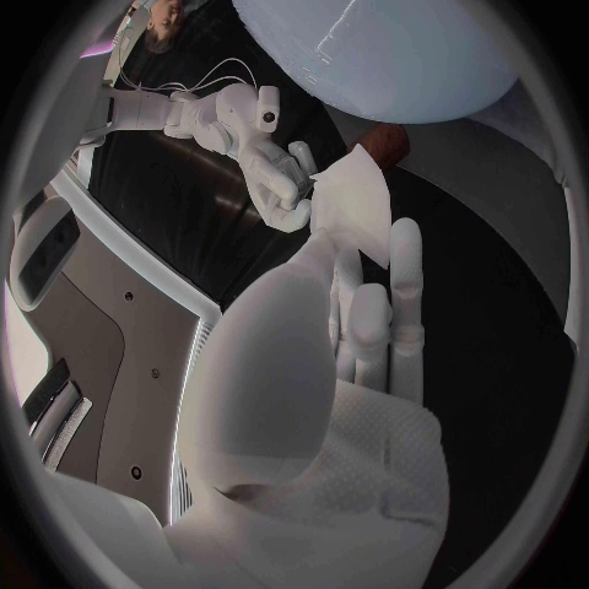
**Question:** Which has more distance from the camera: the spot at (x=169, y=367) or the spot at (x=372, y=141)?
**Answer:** The spot at (x=169, y=367).

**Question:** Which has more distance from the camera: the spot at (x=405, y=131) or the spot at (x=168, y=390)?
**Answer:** The spot at (x=168, y=390).

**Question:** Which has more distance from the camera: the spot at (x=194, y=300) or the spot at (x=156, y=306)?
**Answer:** The spot at (x=194, y=300).

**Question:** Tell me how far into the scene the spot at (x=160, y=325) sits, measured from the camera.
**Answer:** 1095 mm.

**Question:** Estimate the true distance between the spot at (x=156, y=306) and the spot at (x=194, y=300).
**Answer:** 371 mm.

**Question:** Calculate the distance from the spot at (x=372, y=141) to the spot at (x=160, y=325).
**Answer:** 1585 mm.

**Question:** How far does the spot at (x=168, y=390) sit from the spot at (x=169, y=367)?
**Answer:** 148 mm.

